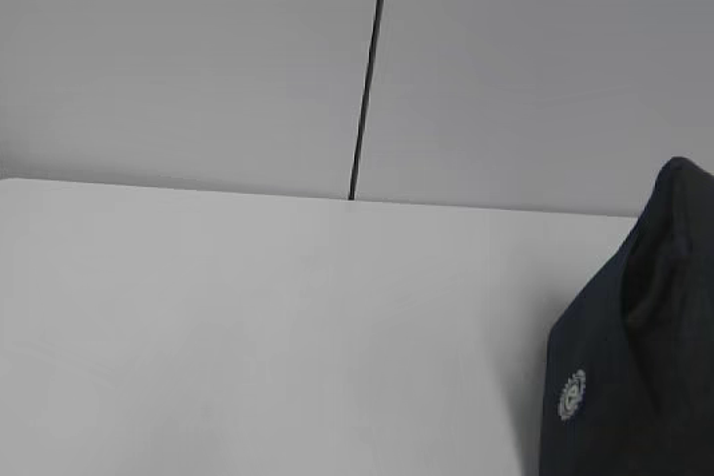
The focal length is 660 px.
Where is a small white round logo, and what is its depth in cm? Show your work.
Pixel: (574, 395)
Opposite edges: (563, 420), (580, 370)
Size in pixels = sqrt((580 - 563)**2 + (420 - 370)**2) = 53 px
Actual size ~ 3.0 cm
Depth = focal length * actual size / size in pixels = 660 * 3.0 / 53 = 37.4 cm
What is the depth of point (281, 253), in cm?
53.3
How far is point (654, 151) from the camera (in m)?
0.604
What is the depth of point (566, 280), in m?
0.529
